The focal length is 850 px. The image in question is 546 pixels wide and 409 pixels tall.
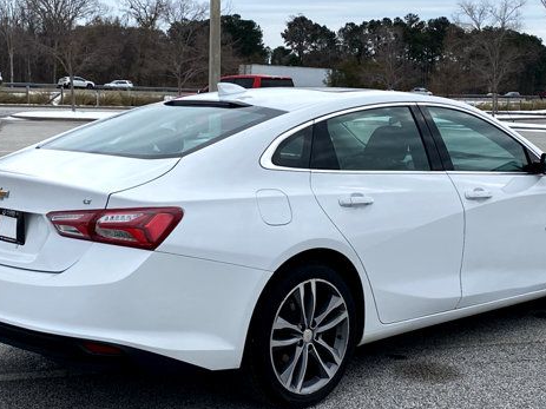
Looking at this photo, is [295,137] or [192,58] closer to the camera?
[295,137]

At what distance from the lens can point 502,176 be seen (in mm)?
4873

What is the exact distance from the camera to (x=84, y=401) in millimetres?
4073

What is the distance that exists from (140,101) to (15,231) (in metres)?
38.5

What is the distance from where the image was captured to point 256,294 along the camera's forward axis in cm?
365

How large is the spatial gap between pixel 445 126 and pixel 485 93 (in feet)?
226

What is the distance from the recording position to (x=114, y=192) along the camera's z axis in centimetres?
350

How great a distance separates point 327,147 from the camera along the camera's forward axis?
4.22 meters

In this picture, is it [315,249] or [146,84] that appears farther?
[146,84]

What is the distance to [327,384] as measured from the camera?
13.3 feet

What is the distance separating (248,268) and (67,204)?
2.61 feet

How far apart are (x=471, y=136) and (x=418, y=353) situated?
4.28 feet

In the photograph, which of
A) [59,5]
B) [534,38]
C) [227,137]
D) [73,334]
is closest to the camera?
[73,334]

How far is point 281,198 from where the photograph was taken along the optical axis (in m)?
3.82

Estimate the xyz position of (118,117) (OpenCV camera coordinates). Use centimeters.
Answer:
(-90, -51, 495)

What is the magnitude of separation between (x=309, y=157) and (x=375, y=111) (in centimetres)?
65

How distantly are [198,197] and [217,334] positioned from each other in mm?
581

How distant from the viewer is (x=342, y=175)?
13.6ft

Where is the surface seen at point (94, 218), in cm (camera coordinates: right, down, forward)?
(-72, 6, 345)

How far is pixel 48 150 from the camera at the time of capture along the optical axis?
4329 mm

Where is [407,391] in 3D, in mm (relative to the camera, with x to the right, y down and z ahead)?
(673, 939, 4221)

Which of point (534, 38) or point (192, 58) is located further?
point (534, 38)

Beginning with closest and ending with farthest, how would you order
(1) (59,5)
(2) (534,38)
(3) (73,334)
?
(3) (73,334) → (1) (59,5) → (2) (534,38)
